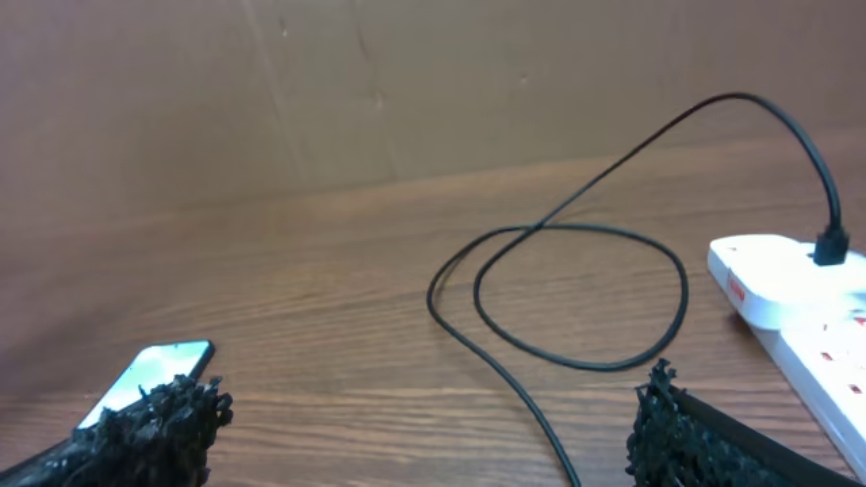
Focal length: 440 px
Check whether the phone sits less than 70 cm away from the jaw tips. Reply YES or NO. YES
